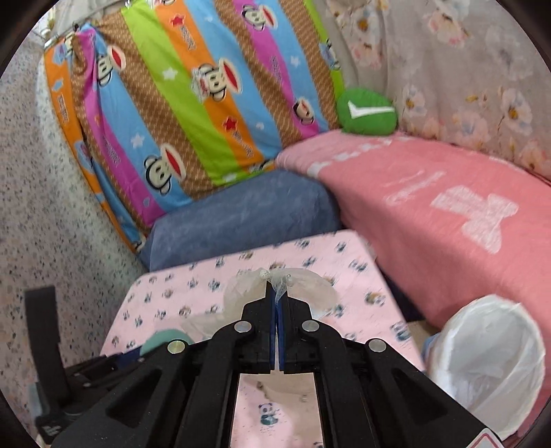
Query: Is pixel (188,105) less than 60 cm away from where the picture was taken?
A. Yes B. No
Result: B
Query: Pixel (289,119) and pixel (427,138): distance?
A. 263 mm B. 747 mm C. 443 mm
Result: B
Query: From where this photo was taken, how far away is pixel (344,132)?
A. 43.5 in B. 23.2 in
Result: A
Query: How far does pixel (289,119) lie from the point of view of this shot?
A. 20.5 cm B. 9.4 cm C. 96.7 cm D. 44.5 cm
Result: C
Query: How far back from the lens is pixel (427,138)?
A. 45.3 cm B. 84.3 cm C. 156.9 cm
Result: B
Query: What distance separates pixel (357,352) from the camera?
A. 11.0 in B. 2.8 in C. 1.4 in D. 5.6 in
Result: B
